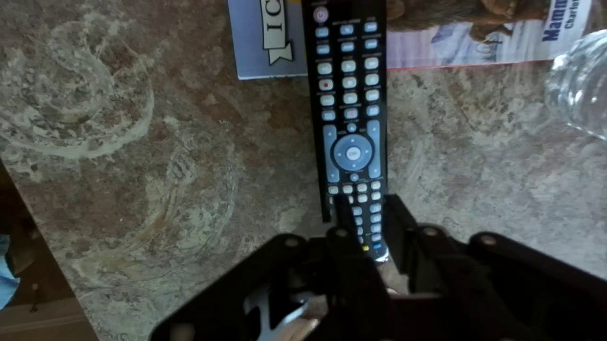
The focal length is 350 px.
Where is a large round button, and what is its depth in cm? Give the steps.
Position in the image: (353, 149)
Opposite edges: (335, 159), (371, 145)
Span in pixels = sqrt((371 - 335)^2 + (159 - 145)^2) = 39 px
Actual span: about 2.2 cm
Distance from the camera = focal length * actual span / span in pixels = 350 * 2.2 / 39 = 19.7 cm
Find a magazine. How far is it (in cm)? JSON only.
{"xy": [515, 31], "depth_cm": 22.4}
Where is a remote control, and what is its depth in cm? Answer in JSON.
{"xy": [344, 22], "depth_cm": 17.5}
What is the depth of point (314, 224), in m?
0.28
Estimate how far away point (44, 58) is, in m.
0.22
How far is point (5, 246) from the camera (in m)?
0.40
